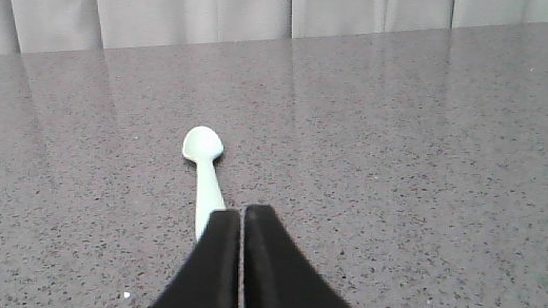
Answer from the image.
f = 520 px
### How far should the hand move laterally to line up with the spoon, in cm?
2.4 cm left, more or less.

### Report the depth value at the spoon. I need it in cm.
The camera is 40.9 cm from the spoon.

